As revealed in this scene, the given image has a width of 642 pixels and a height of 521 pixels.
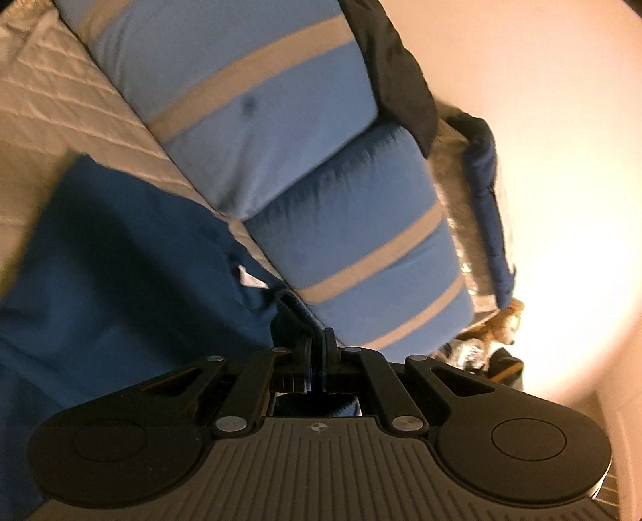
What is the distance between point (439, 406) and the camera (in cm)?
6.9

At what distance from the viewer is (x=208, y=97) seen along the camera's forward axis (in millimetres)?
314

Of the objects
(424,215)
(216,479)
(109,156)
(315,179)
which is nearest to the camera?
(216,479)

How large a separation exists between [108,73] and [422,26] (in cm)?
67.2

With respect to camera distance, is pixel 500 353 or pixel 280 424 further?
pixel 500 353

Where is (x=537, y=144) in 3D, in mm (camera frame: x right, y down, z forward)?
(667, -377, 671)

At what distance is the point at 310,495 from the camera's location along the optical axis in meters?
0.041

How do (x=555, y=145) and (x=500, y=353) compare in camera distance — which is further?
(x=500, y=353)

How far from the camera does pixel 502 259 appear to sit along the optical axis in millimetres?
656

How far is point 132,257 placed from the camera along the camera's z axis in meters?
0.258

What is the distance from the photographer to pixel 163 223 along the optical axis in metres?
0.313

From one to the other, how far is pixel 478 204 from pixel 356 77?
37.9cm

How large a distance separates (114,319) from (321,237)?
0.346m

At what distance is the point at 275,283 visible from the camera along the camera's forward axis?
0.475 m

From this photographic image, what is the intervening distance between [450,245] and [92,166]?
2.057 feet

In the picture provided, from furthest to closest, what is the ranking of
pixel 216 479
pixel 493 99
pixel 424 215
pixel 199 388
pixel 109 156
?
pixel 493 99, pixel 424 215, pixel 109 156, pixel 199 388, pixel 216 479

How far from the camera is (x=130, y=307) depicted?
0.239 metres

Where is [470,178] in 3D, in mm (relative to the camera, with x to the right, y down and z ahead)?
(310, -184, 535)

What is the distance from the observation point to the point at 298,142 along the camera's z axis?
39.8 centimetres

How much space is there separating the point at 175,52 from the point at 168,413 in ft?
1.257

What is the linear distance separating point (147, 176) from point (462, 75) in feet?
2.456

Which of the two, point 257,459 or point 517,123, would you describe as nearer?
point 257,459

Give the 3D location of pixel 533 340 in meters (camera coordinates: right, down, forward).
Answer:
(1.152, 0.389, 1.269)
